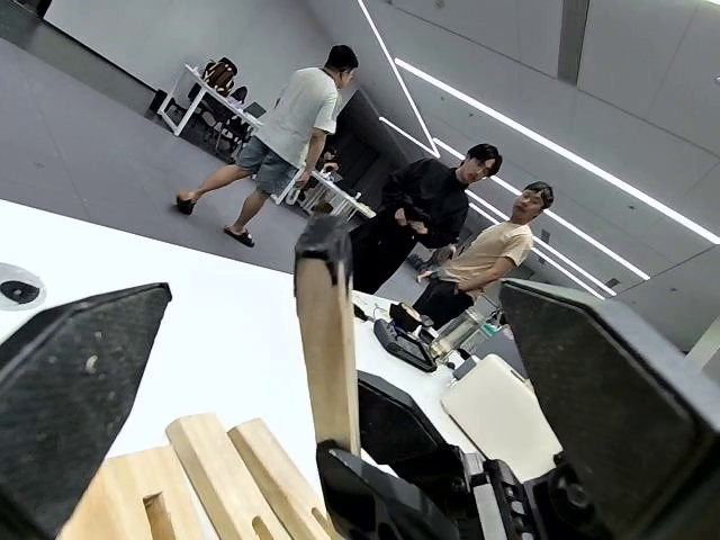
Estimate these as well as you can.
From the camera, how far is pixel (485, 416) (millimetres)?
It's roughly 735 mm from the lens.
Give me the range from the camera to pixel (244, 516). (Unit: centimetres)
About 23.1 cm from the camera.
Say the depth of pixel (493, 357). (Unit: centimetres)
About 76.2 cm.
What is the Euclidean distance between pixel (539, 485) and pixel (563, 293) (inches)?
Roughly 5.0 in.
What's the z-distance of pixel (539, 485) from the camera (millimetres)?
That's 153 mm.
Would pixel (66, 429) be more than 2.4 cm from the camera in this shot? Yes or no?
yes
